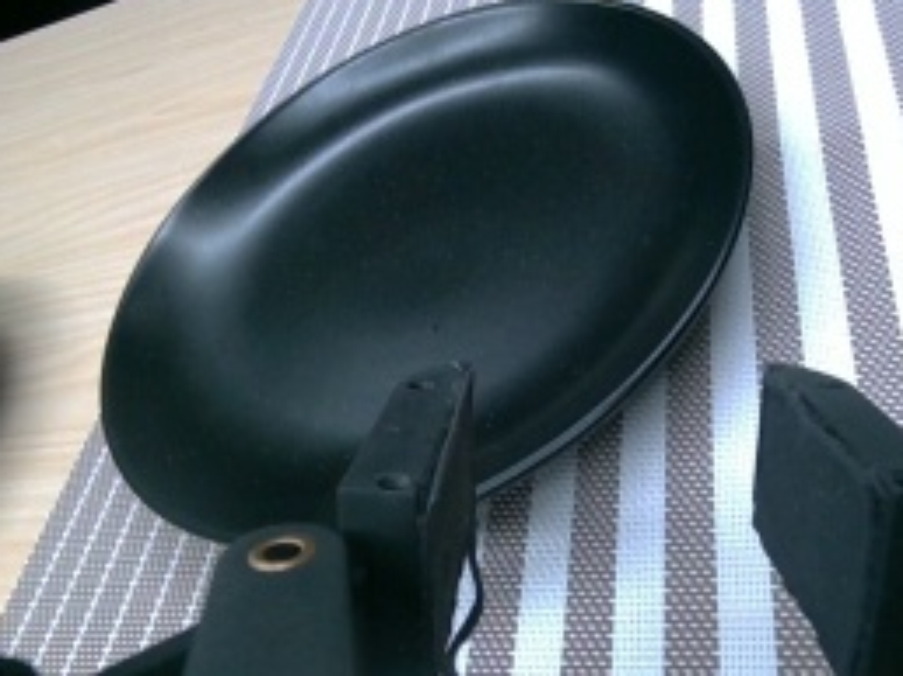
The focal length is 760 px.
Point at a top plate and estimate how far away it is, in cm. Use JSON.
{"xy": [474, 208], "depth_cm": 25.6}
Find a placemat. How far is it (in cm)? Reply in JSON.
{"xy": [642, 663], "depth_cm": 16.0}
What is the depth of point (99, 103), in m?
0.445
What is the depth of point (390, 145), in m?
0.290
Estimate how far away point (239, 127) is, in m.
0.363
